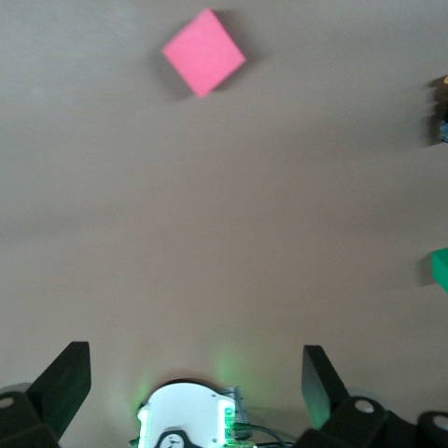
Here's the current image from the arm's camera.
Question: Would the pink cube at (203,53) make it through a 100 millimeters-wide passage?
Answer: Yes.

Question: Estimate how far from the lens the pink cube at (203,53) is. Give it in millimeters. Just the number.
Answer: 355

